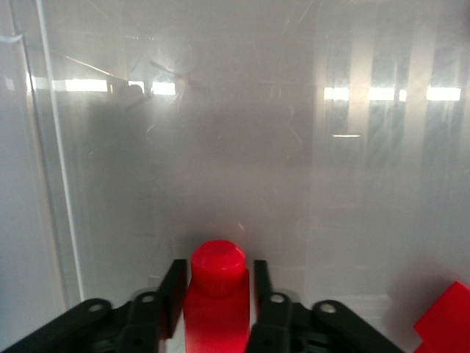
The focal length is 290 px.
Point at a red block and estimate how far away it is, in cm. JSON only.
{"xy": [216, 308], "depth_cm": 12.6}
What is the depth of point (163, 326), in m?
0.108
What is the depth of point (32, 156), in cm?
15.3
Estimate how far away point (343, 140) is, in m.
0.144
